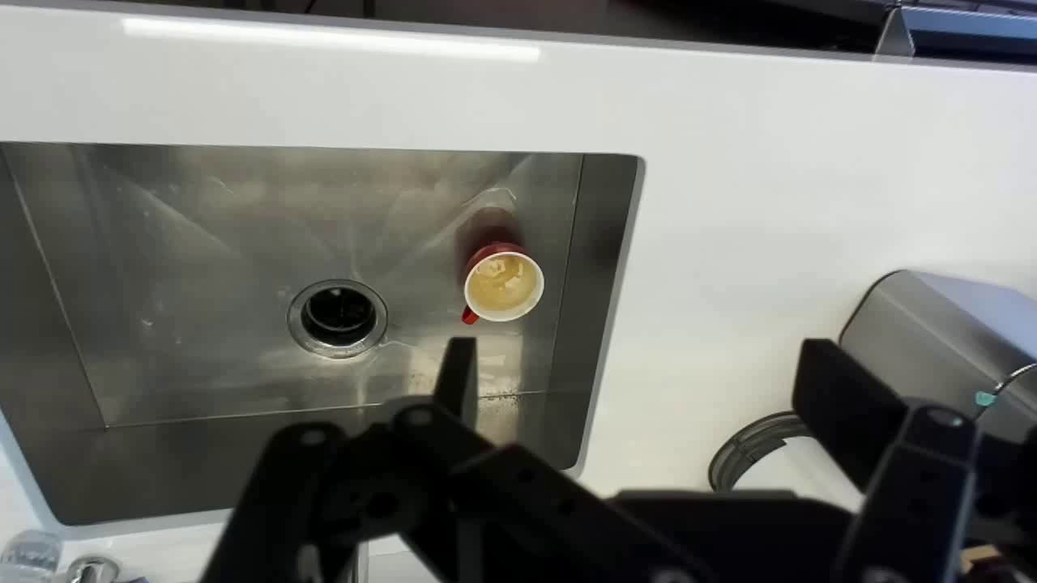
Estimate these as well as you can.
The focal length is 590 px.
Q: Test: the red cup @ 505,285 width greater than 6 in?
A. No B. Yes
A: A
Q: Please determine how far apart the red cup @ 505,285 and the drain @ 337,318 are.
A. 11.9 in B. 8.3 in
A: B
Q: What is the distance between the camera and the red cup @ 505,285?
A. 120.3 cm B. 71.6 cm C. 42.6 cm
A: B
